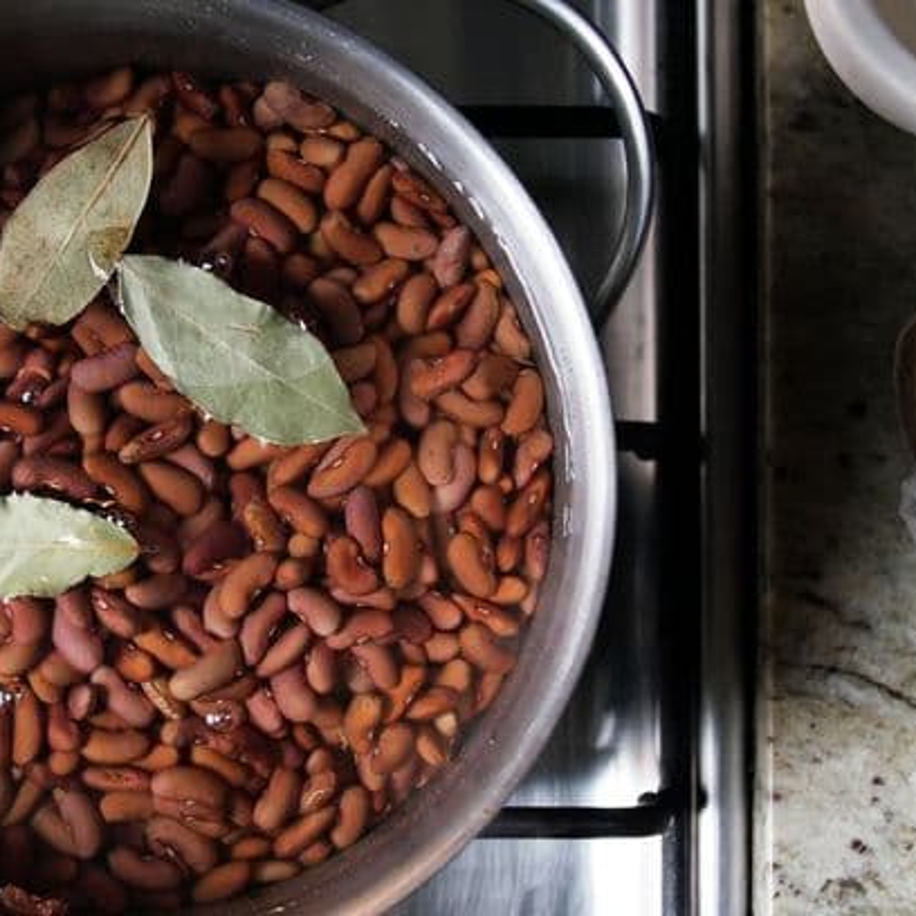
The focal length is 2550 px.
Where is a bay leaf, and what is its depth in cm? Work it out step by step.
Pixel: (234, 353)
Edge pixels: (117, 272), (360, 432)
Size in pixels = sqrt((360 - 117)^2 + (432 - 272)^2) = 291 px
Physical size: about 6.1 cm
Distance = focal length * physical size / size in pixels = 2550 * 6.1 / 291 = 53.5 cm
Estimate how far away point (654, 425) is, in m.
0.60
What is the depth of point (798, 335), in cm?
61.1
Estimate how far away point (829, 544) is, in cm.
61.0
